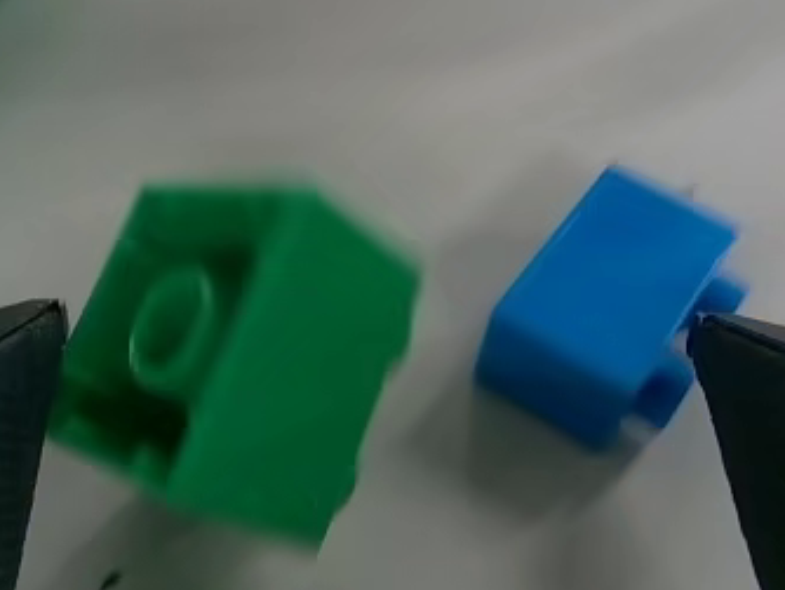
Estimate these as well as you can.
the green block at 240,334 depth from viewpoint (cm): 9.2
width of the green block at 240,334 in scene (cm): 3.5
